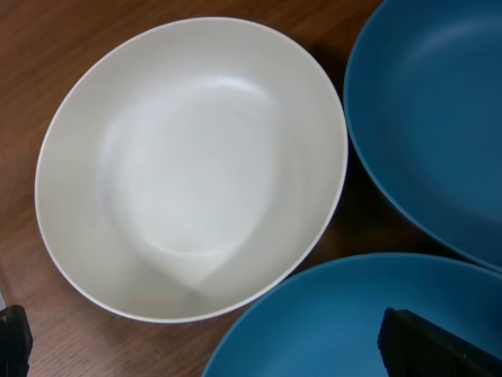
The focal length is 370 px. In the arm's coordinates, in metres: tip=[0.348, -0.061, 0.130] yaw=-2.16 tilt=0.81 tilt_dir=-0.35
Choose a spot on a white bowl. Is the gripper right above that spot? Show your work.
White bowl: pixel (193, 154)
Going straight down, the gripper lands at: (264, 325)
Offset right in the picture ~ -0.054 m
Offset up in the picture ~ 0.122 m
Picture right, in the arm's axes = (cos(yaw), sin(yaw)) = (cos(-2.16), sin(-2.16)) = (-0.556, -0.831)
Picture up, in the arm's axes = (-sin(yaw), cos(yaw)) = (0.831, -0.556)
Move = offset right * picture right + offset up * picture up = -0.054 * (-0.556, -0.831) + 0.122 * (0.831, -0.556) = (0.131, -0.023) m
Target = tip + move = (0.348, -0.061) + (0.131, -0.023) = (0.479, -0.084) m
Distance to move = sqrt(0.131**2 + (-0.023)**2) = 0.133 m
Lined up (within 0.02 m)? 0.133 >= 0.02, so no
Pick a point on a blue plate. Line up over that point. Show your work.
Blue plate: pixel (299, 348)
Going straight down, the gripper lands at: (264, 325)
Offset right in the picture ~ 0.016 m
Offset up in the picture ~ -0.012 m
Picture right, in the arm's axes = (cos(yaw), sin(yaw)) = (cos(-2.16), sin(-2.16)) = (-0.556, -0.831)
Picture up, in the arm's axes = (-sin(yaw), cos(yaw)) = (0.831, -0.556)
Move = offset right * picture right + offset up * picture up = 0.016 * (-0.556, -0.831) + (-0.012) * (0.831, -0.556) = (-0.019, -0.007) m
Target = tip + move = (0.348, -0.061) + (-0.019, -0.007) = (0.329, -0.068) m
Distance to move = sqrt((-0.019)**2 + (-0.007)**2) = 0.02025 m
Lined up already (within 0.02 m)? 0.02025 >= 0.02, so no
